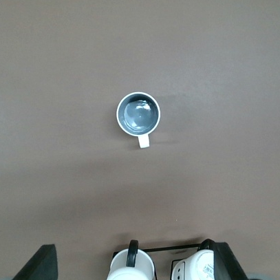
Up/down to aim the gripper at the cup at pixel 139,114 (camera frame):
Up
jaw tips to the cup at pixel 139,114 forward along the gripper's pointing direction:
0.415 m
